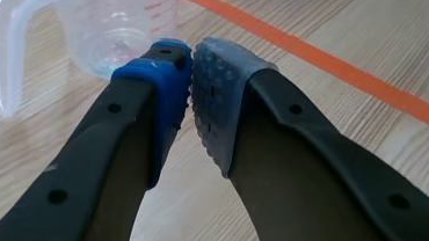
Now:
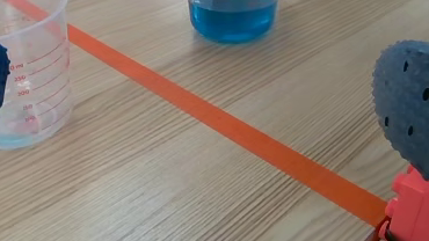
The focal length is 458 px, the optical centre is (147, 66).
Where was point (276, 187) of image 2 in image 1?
[373, 110]
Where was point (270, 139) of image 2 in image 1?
[355, 68]
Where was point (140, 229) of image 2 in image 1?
hidden
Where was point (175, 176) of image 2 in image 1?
hidden
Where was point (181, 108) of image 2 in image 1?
[266, 39]
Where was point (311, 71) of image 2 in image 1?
[368, 4]
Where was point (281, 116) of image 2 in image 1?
[356, 47]
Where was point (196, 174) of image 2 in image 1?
hidden
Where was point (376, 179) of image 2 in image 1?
out of view
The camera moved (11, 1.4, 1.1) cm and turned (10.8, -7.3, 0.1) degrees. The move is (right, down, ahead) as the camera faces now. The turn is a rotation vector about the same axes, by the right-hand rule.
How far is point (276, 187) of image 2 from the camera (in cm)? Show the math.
Same point in image 1: (373, 110)
Lens distortion: small
Without the rotation = (373, 110) rotated by (-10.8, 7.3, -0.1) degrees = (462, 207)
Shift in x = 462 − 276 = 186 px
Pixels from centre = 462 − 147 = 315 px
Depth = (focal length × move right − pixels from centre × move ahead) / shift = (458 × 11 − 315 × 1.1) / 186 = (5038 − 346.5) / 186 = 4691.5 / 186 = 25.2 cm
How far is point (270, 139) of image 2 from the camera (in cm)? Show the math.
Same point in image 1: (355, 68)
Lens distortion: small
Without the rotation = (355, 68) rotated by (-10.8, 7.3, -0.1) degrees = (435, 158)
Shift in x = 435 − 270 = 165 px
Pixels from centre = 435 − 147 = 288 px
Depth = (focal length × move right − pixels from centre × move ahead) / shift = (458 × 11 − 288 × 1.1) / 165 = (5038 − 316.8) / 165 = 4721.2 / 165 = 28.6 cm
